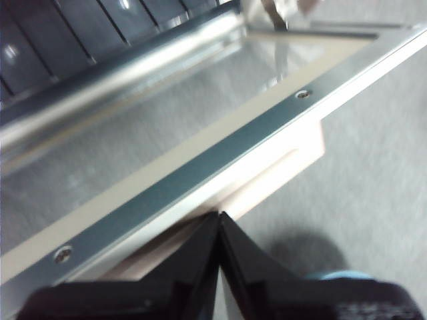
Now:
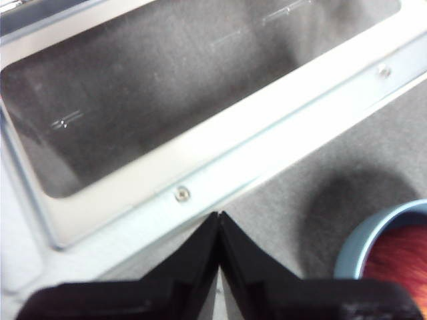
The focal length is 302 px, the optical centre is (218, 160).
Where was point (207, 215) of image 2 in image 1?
moved
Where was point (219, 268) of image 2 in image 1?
on the gripper
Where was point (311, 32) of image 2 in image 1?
hidden
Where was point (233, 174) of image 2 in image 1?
hidden
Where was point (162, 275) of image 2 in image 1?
on the gripper
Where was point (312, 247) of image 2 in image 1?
hidden
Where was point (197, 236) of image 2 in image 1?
on the gripper
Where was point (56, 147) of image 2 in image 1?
hidden
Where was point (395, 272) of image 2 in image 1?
out of view
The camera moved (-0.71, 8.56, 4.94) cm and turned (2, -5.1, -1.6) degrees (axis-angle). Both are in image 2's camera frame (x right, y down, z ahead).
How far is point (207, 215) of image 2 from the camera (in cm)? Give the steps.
In image 1: it moved, so can't triangulate
Estimated depth ≈ 13.3 cm
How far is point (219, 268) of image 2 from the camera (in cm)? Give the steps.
In image 1: it moves with the camera, so can't triangulate
Estimated depth ≈ 11.7 cm
